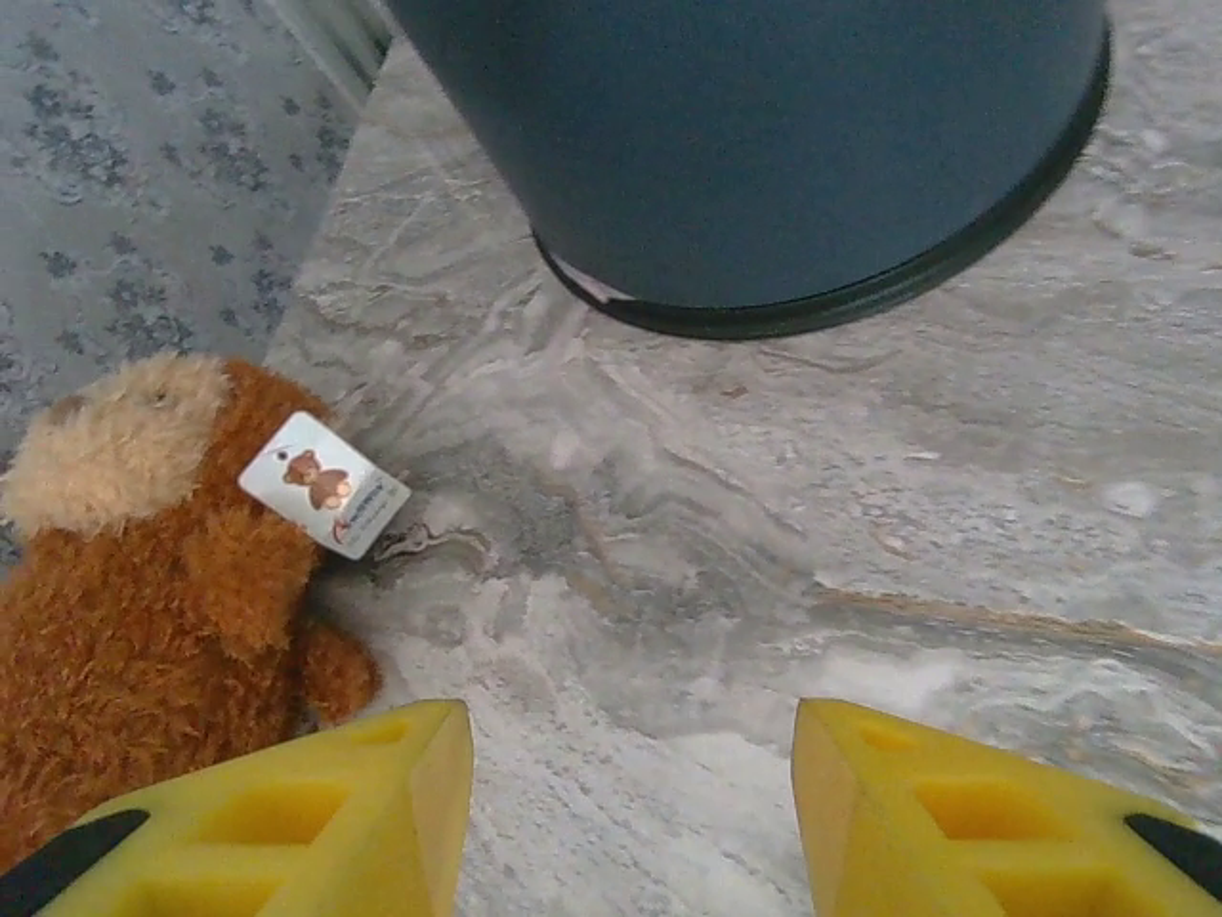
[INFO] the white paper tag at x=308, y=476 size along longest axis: 50 millimetres
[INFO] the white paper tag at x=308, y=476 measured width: 32 millimetres
